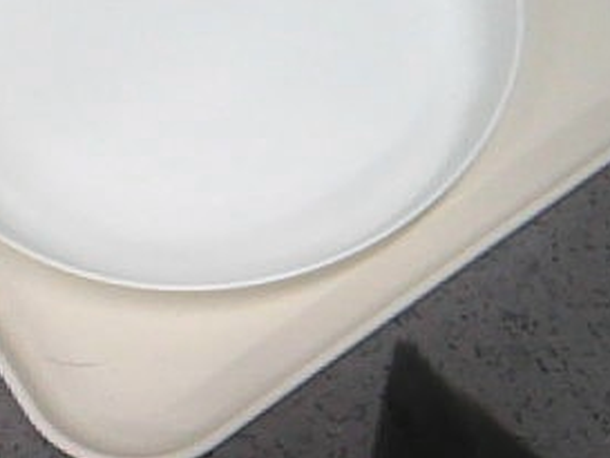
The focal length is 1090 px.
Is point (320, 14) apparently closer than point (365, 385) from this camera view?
No

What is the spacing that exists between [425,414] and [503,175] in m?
0.21

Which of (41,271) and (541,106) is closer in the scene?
(41,271)

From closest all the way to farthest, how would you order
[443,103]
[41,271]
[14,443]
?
[14,443], [41,271], [443,103]

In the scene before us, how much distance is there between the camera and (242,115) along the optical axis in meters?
0.32

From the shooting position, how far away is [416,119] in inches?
12.57

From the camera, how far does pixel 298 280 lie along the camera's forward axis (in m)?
0.30

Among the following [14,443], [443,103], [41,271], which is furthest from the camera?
[443,103]

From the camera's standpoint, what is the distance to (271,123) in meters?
0.32

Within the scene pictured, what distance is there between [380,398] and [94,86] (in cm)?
12.6

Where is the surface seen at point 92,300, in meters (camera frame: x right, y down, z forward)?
(-0.058, 0.020, 0.295)

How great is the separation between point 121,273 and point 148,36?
3.22 inches

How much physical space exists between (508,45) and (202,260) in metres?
0.11

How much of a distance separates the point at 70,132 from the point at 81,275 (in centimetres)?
4.7

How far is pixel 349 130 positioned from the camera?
0.32m

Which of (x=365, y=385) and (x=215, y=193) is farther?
(x=215, y=193)

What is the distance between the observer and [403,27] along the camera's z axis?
0.33 metres

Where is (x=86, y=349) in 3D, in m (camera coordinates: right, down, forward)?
(-0.058, 0.032, 0.289)

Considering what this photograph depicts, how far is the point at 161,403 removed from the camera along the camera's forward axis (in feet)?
0.93

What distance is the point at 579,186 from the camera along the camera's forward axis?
0.31 m

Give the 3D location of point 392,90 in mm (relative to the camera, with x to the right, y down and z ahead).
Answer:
(25, -41, 324)

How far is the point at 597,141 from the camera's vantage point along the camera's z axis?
319mm

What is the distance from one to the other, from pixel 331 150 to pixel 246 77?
0.04 m
